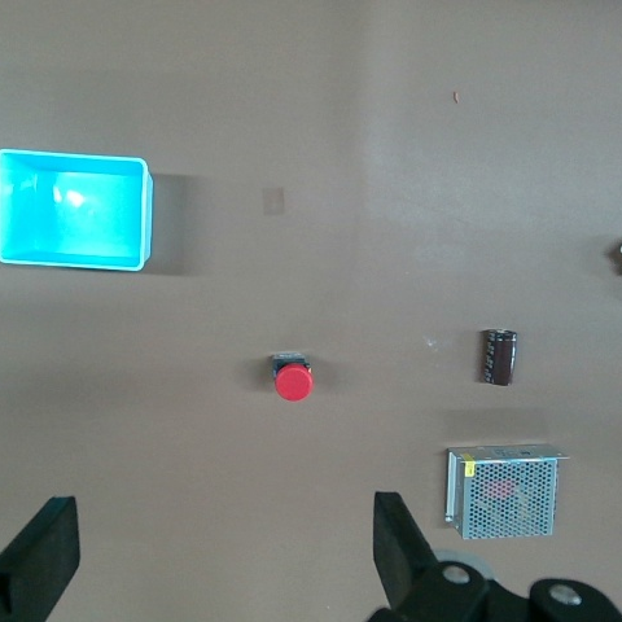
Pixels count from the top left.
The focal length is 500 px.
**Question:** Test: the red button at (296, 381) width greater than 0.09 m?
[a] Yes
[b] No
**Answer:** [b] No

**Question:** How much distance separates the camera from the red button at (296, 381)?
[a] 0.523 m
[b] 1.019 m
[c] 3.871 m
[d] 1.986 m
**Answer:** [a] 0.523 m

